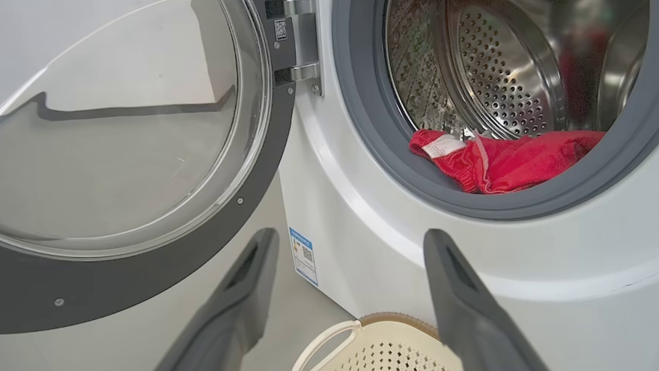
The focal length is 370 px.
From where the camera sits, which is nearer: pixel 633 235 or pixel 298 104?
pixel 633 235

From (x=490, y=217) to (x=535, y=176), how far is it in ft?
0.187

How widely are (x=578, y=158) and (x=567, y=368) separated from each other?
7.72 inches

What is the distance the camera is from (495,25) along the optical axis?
1.935ft

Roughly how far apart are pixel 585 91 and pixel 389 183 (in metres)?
0.364

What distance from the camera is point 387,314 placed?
1.520 ft

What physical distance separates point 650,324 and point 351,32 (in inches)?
14.85

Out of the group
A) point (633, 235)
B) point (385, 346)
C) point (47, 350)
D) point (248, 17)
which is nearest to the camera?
point (633, 235)

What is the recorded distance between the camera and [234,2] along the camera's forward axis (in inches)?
14.22

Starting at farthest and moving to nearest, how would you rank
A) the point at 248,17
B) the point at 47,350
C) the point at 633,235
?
the point at 47,350 > the point at 248,17 > the point at 633,235

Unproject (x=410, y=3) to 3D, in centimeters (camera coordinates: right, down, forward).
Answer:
(12.5, -28.5, 56.3)

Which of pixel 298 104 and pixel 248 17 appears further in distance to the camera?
pixel 298 104

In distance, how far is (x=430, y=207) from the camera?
1.346 ft

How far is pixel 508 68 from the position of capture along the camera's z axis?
1.988ft

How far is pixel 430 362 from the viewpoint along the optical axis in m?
0.446

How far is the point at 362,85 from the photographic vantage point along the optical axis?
431 mm

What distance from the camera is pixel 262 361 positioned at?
56.3 cm

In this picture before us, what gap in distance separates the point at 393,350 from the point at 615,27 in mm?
528

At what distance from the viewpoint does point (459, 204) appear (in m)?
0.379

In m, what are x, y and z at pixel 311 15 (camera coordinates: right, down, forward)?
(-0.023, -0.198, 0.421)

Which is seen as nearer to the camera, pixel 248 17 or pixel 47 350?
pixel 248 17

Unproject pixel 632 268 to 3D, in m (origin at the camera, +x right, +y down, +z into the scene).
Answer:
(0.233, 0.064, 0.273)

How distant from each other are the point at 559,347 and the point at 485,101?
1.438ft
